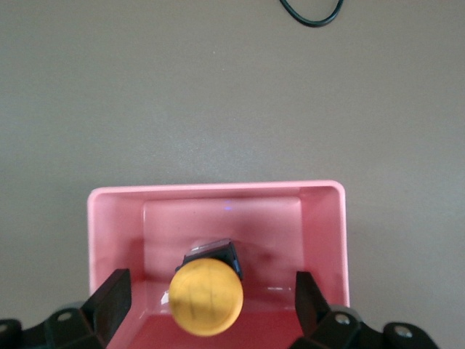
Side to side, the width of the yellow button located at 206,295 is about 3.9 cm.
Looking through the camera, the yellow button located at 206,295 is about 14.2 cm away.
